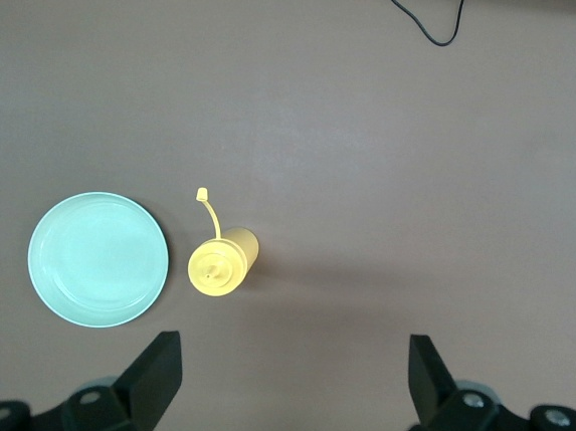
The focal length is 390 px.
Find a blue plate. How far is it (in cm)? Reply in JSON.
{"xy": [97, 246], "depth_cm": 57.7}
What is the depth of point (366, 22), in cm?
59.5
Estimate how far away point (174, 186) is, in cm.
58.7
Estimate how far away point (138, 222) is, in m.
0.58
